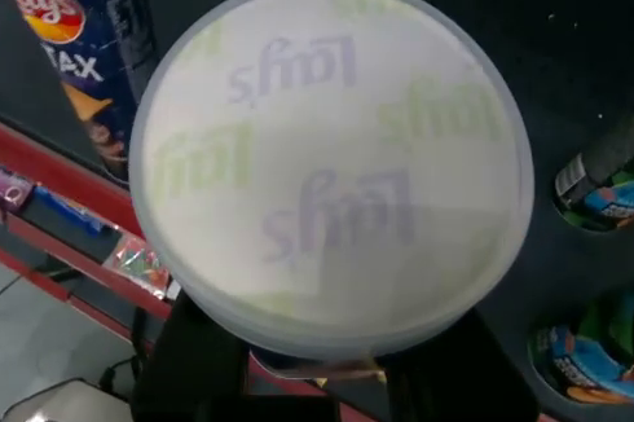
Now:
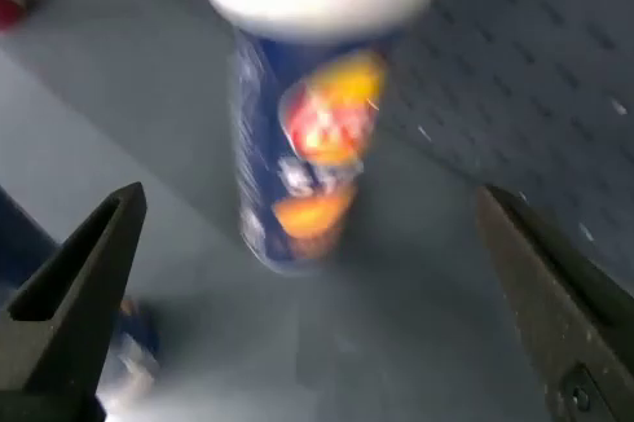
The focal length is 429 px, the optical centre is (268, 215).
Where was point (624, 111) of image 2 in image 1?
out of view
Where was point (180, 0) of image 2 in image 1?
out of view
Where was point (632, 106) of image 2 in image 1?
out of view
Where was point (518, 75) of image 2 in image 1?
out of view
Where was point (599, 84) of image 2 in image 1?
out of view
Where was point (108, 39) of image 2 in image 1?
out of view
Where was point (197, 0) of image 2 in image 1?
out of view
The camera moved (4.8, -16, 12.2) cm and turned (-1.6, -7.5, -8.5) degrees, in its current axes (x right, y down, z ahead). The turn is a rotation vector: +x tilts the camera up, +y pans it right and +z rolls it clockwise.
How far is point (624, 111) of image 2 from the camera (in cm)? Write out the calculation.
Same point in image 1: out of view, so can't triangulate
Estimated depth ≈ 20.9 cm
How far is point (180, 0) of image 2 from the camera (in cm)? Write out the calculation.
Same point in image 1: out of view, so can't triangulate
Estimated depth ≈ 40.0 cm
